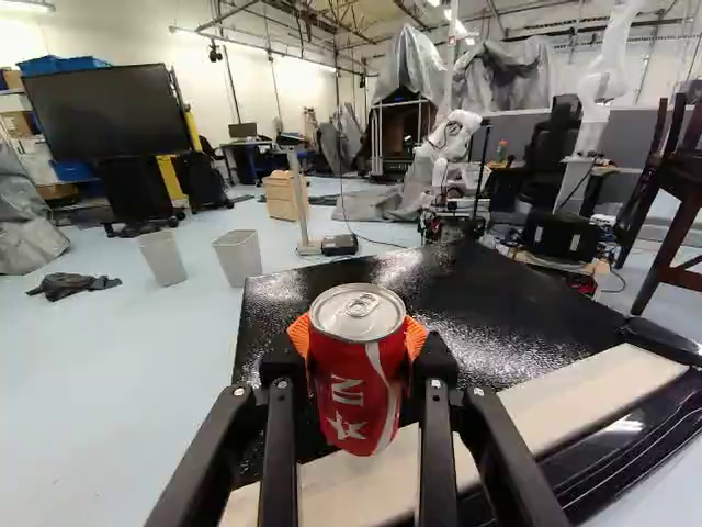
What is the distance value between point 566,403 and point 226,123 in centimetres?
754.7

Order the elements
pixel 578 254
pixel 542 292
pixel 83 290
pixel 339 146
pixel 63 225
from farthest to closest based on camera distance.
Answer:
pixel 339 146, pixel 63 225, pixel 83 290, pixel 578 254, pixel 542 292

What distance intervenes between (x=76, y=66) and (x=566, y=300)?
4940 mm

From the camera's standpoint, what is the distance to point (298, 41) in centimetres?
654.2

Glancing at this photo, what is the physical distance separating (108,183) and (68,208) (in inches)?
66.19

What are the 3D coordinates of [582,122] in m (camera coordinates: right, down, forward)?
(1.151, -0.795, 1.347)

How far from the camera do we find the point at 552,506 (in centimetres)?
7.9

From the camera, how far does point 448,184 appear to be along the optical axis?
2.40 metres

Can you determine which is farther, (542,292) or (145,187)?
(145,187)

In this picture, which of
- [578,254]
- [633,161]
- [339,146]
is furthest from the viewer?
[339,146]

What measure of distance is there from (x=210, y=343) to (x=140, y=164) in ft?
9.79

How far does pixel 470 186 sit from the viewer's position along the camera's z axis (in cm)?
230.0

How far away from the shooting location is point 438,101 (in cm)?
427.9

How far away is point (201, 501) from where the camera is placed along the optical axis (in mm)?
83

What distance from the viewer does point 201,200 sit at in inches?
170.32

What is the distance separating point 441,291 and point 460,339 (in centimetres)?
10.5

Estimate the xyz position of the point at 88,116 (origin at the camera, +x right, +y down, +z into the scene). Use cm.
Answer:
(-286.5, -164.6, 263.1)

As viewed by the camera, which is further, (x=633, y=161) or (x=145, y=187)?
(x=145, y=187)

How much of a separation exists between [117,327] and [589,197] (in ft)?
12.25

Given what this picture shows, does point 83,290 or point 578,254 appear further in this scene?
point 83,290

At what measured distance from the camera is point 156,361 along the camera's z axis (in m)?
1.40

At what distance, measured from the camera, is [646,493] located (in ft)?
2.54

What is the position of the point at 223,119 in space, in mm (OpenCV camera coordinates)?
(-3156, -3519, 5895)
